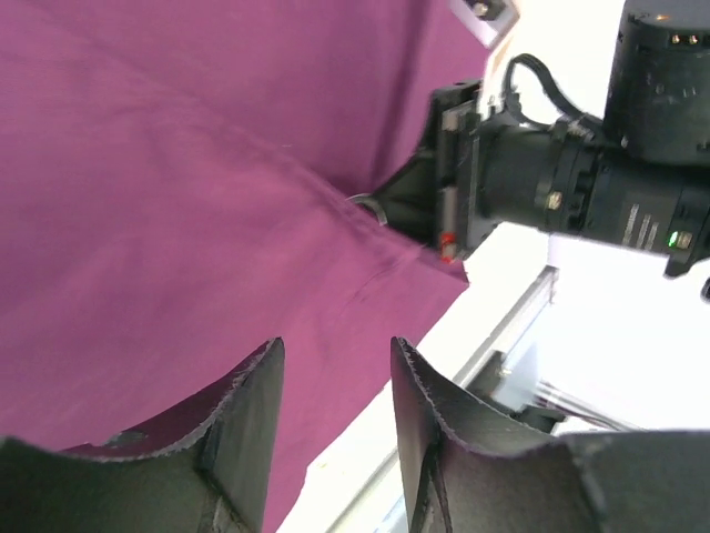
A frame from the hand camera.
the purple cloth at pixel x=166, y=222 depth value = 9 inches
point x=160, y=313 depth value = 9 inches
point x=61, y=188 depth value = 7 inches
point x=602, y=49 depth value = 20 inches
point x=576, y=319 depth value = 30 inches
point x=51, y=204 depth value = 7 inches
